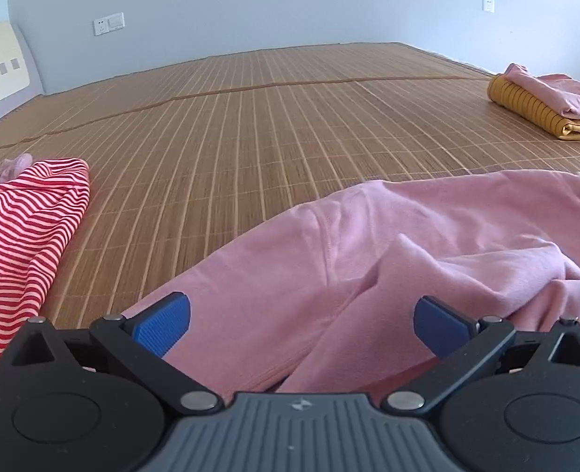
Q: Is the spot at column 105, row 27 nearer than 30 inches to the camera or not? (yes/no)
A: No.
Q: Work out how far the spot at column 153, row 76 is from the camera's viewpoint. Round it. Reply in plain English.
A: Roughly 48 inches from the viewpoint.
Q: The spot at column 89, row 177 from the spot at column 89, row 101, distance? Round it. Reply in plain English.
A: Around 31 inches, point to point.
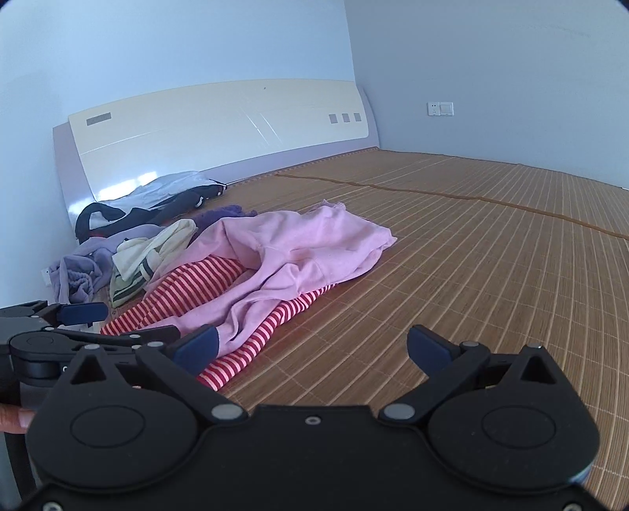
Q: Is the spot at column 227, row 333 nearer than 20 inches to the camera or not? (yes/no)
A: Yes.
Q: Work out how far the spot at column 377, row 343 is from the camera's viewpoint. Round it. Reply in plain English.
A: Roughly 13 inches from the viewpoint.
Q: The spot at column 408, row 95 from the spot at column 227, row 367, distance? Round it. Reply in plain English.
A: Around 75 inches, point to point.
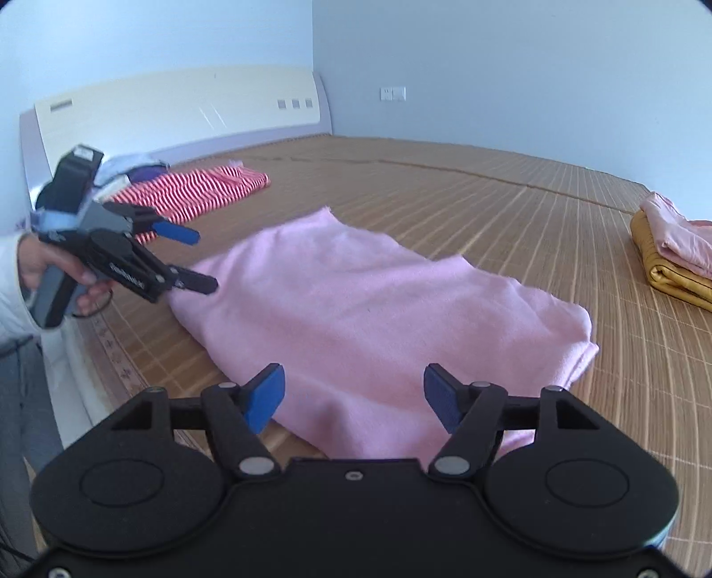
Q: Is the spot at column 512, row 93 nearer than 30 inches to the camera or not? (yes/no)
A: No.
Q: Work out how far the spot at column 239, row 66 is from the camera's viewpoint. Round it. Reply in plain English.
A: Roughly 58 inches from the viewpoint.
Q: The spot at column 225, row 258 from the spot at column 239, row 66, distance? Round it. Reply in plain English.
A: Around 69 inches, point to point.
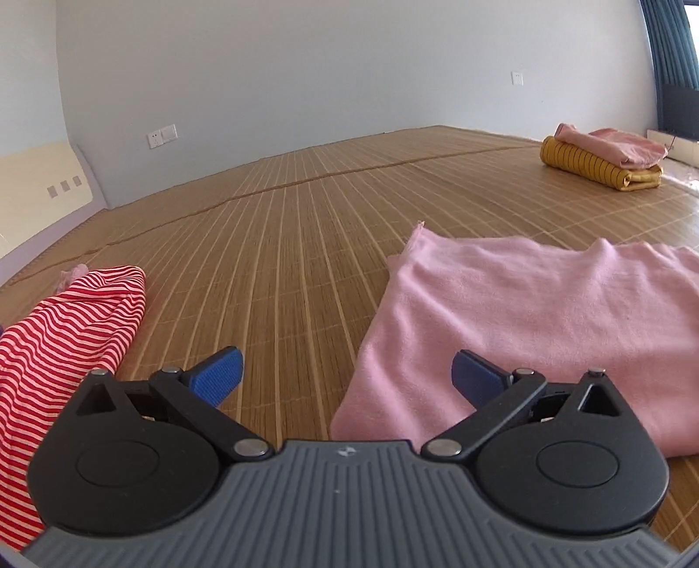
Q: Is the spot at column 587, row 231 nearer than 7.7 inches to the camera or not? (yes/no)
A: No.
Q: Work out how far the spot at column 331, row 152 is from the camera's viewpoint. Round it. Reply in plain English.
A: Roughly 48 inches from the viewpoint.
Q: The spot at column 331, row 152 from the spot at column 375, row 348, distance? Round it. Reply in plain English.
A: Around 45 inches, point to point.
